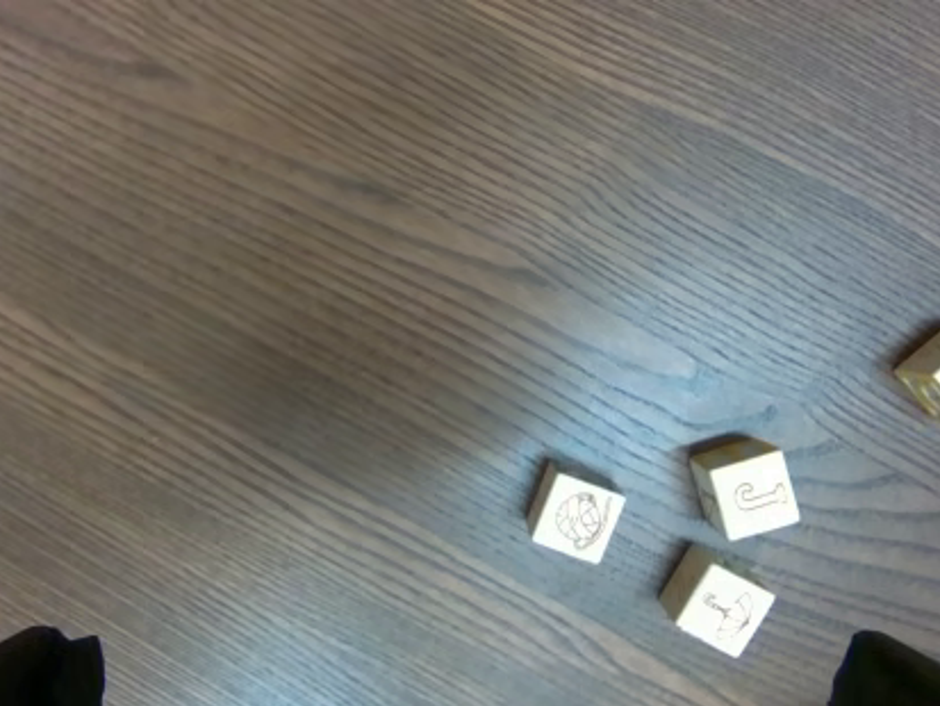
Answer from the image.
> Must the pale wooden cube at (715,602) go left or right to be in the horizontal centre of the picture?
left
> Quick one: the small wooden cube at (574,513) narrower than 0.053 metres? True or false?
true
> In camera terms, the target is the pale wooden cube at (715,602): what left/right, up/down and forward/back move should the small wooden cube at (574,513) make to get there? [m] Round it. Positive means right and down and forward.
(+0.06, +0.04, +0.00)
